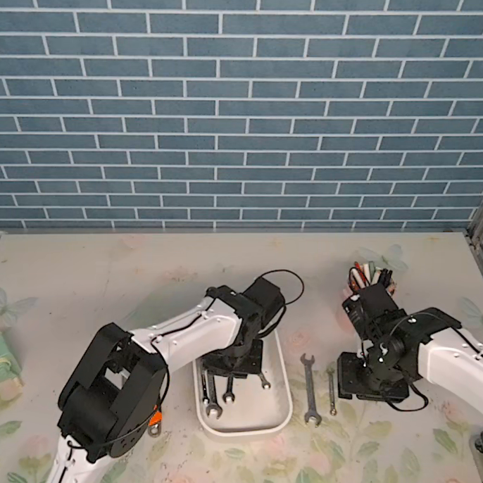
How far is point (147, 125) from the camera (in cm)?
104.8
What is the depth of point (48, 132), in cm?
106.3
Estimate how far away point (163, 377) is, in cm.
57.4
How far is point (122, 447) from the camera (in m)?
0.584
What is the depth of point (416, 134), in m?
1.065
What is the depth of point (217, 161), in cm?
111.7
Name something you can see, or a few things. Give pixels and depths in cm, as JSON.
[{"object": "silver double open-end wrench", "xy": [311, 415], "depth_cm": 93.6}]
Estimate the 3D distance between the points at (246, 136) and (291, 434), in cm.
58.8
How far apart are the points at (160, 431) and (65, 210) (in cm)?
59.0
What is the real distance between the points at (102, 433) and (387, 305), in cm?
41.0
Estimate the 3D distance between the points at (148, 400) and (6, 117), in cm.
73.4
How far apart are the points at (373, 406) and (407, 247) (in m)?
0.444
